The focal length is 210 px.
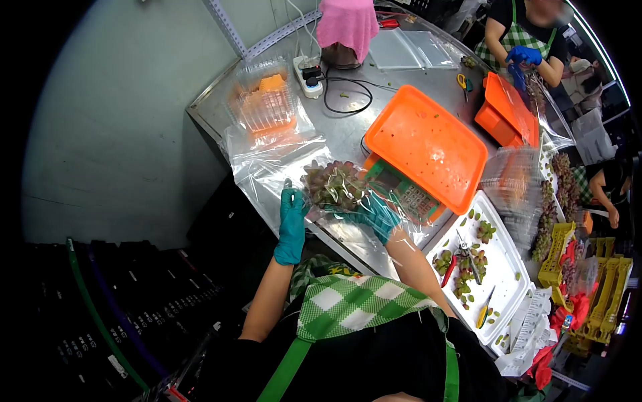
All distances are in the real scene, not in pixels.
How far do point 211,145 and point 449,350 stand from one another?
1.025m

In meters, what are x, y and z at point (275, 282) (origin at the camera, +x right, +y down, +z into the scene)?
(-0.109, 0.139, 0.349)

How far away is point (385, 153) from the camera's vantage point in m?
0.425

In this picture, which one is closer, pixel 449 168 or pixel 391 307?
pixel 391 307

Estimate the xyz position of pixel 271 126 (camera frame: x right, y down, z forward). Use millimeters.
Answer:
(-176, -219, 517)

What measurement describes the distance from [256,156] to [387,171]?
33.9 cm

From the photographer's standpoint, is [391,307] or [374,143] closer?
[391,307]

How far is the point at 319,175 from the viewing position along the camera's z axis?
0.413m

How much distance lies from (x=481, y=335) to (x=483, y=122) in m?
0.746

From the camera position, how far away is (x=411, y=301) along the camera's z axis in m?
0.217

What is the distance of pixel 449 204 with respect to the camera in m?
0.425

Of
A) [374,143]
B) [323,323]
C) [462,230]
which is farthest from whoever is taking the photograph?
[462,230]

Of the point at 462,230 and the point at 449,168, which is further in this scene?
the point at 462,230

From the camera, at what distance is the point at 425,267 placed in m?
0.347

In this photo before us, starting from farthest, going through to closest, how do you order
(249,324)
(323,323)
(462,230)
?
(462,230) → (249,324) → (323,323)

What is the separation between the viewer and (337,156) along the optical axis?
0.541 metres

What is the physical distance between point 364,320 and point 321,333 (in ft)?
0.154

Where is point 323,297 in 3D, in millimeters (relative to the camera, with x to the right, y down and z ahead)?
(-13, 110, 231)

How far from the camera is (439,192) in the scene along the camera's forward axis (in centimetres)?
42.6

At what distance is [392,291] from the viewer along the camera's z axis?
234 millimetres

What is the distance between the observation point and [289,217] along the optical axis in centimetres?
37.0

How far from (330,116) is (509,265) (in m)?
0.813

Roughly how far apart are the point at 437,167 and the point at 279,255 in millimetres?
396
